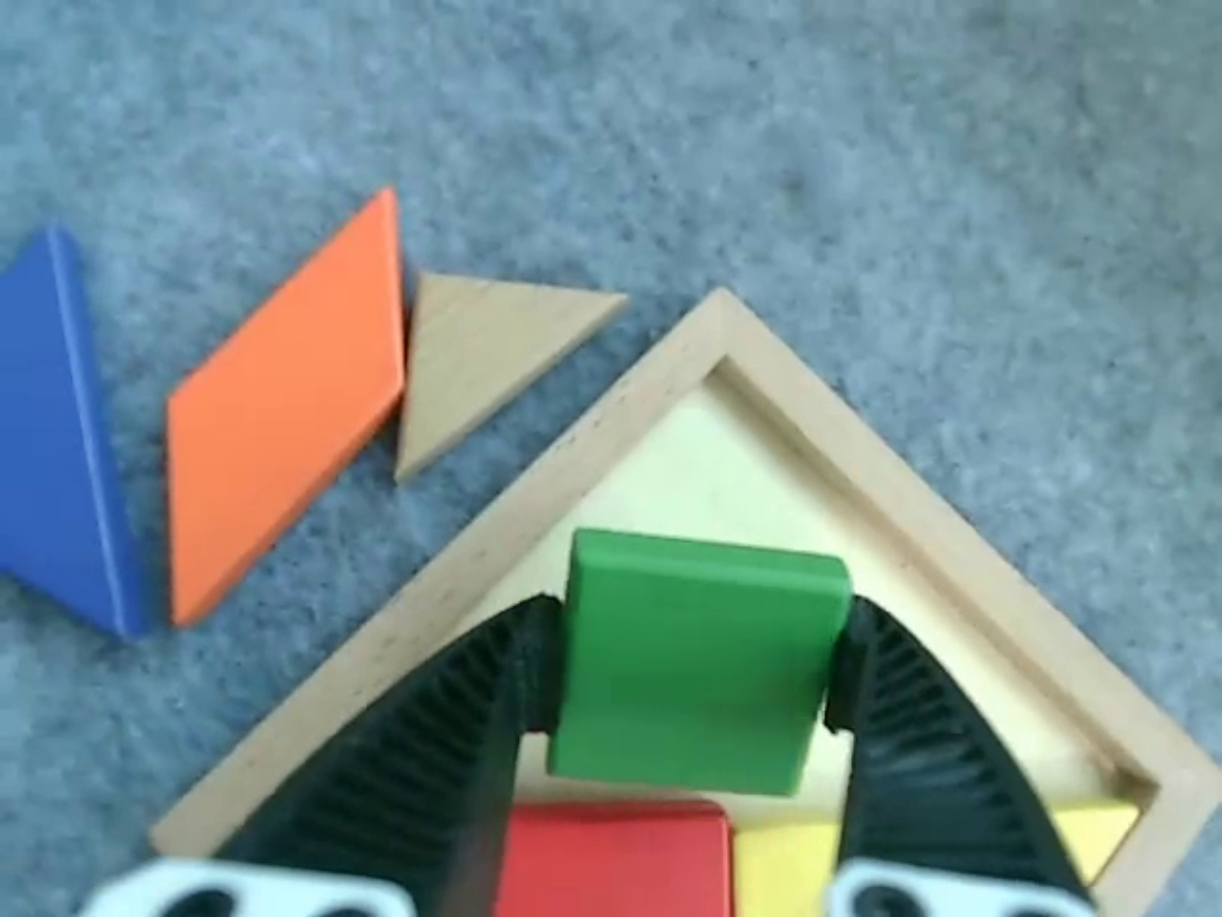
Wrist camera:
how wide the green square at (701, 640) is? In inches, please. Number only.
1.4
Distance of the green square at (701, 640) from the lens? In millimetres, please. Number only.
111
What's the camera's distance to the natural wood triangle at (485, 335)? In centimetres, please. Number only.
13.9
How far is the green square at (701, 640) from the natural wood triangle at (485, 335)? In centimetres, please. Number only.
6.2
